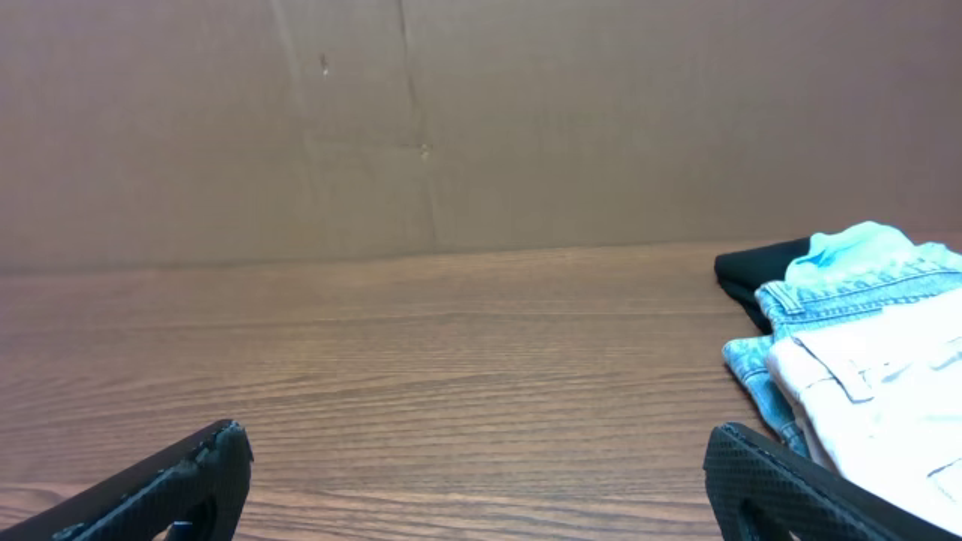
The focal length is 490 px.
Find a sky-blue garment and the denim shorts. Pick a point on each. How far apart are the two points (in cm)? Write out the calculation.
Sky-blue garment: pixel (866, 245), depth ~ 43.5 cm
Denim shorts: pixel (809, 305), depth ~ 36.8 cm
Offset in the image plane ~ 10.9 cm
Depth offset = 43.5 - 36.8 = 6.7 cm
Total distance = sqrt(offset in the image plane**2 + depth offset**2) = sqrt(10.9**2 + 6.7**2) = 12.8 cm
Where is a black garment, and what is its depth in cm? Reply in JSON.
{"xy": [749, 268], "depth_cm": 46.3}
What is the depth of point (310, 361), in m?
0.45
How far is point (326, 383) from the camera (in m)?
0.42
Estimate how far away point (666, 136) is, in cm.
56.1
